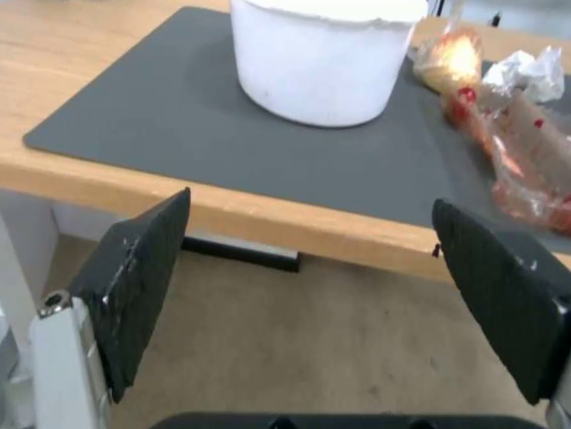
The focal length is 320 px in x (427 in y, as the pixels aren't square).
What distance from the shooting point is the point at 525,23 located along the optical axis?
2627 mm

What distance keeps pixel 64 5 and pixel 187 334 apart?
77.2 cm

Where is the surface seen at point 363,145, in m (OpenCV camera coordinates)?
(0.083, -0.055, 0.339)

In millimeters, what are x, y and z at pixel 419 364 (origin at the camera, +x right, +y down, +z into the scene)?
(451, 379, 1061)

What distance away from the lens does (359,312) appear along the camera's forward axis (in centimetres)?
116.7

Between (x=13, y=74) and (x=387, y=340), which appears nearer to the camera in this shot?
(x=13, y=74)

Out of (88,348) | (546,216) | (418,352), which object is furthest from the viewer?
(418,352)

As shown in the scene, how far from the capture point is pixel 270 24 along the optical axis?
0.290m

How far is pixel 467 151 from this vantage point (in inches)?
13.84

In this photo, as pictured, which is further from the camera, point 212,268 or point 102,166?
point 212,268

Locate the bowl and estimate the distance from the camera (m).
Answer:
(325, 51), 0.296 m

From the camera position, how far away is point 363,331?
3.673 feet

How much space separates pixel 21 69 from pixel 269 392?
839 mm

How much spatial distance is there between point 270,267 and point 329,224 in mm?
1008

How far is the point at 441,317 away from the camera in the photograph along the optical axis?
1.188 metres

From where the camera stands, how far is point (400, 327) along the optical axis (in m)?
1.146

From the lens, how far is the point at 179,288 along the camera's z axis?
3.799 ft

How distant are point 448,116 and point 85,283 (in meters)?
0.417
